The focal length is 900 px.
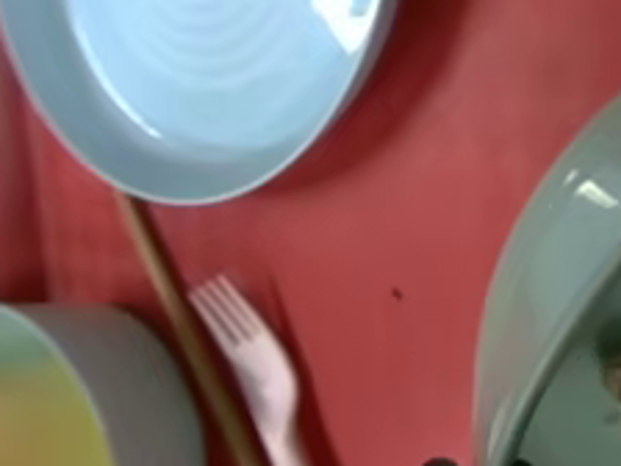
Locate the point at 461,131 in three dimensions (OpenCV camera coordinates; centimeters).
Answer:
(4.2, -2.8, 24.6)

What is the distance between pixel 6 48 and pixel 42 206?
0.237 ft

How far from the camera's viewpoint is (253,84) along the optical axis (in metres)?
0.289

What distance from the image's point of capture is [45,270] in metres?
0.396

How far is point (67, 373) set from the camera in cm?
31.1

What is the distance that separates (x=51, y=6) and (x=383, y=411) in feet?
0.619

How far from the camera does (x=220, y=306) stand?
1.057ft

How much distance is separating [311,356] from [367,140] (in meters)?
0.077

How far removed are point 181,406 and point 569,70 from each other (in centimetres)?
19.0

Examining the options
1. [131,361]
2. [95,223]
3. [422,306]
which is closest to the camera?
[422,306]

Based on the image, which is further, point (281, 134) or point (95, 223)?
point (95, 223)

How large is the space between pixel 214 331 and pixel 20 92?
5.21 inches

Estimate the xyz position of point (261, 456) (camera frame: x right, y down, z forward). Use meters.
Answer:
(-0.015, 0.077, 0.326)

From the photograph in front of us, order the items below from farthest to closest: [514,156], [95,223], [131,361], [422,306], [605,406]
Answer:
[95,223], [131,361], [422,306], [514,156], [605,406]

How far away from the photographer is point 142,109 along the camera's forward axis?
0.326 metres

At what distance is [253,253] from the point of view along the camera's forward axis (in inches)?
12.26

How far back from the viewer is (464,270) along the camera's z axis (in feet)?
0.834

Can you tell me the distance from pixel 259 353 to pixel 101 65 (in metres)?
0.118

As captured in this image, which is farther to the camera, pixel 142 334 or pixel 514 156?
pixel 142 334

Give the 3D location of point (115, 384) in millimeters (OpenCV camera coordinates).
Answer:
(-62, 49, 318)

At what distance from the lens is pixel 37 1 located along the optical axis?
0.343 m

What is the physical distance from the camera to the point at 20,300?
398 millimetres
